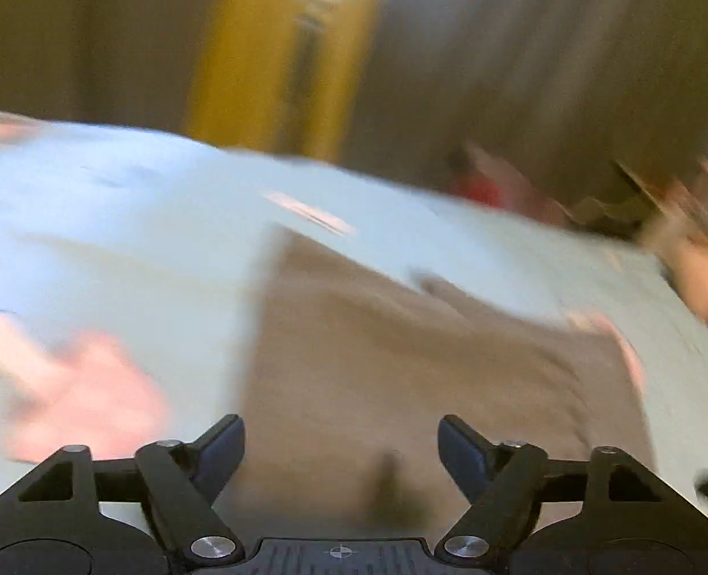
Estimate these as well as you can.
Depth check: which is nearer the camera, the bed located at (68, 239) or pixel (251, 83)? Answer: the bed located at (68, 239)
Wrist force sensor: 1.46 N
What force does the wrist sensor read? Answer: 1.46 N
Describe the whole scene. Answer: A blurry view looks over a pale blue surface with a large brown cloth spread in the middle. A pink item lies to the left, and some reddish and tan items sit at the right. Behind the surface are a dark brownish backdrop and a yellow upright shape, and the black gripper shows along the bottom edge.
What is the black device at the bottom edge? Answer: Gripper
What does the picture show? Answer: A blurry wrist-camera view of a brown cloth lying on a pale blue surface, with a black gripper in the foreground.
